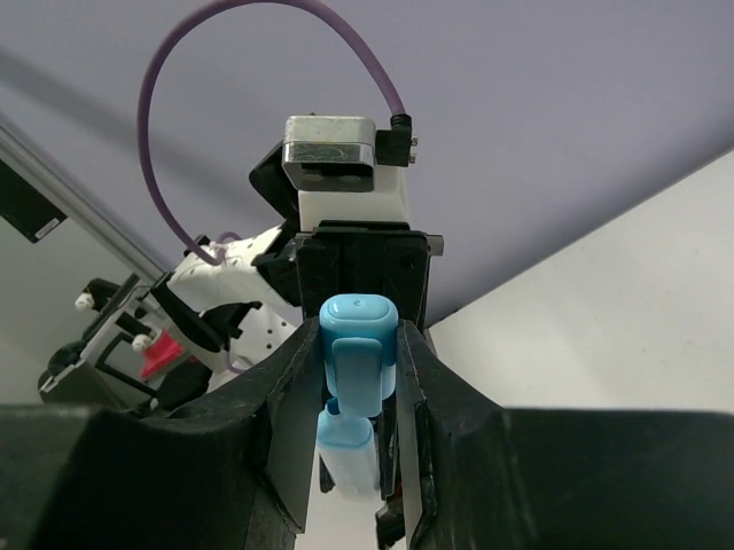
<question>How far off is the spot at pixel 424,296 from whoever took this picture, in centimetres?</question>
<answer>24.5 centimetres or so.</answer>
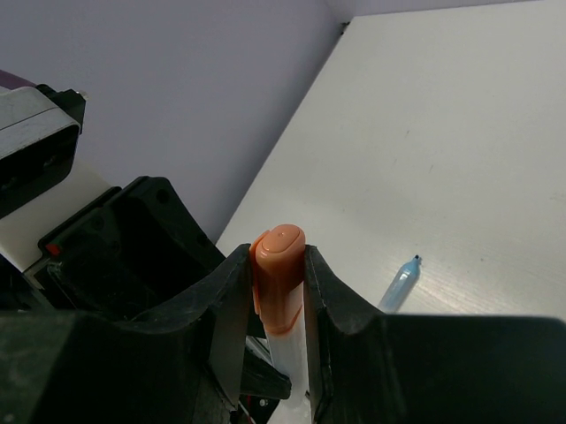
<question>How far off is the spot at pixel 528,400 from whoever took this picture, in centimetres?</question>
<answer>2.9 centimetres or so.</answer>
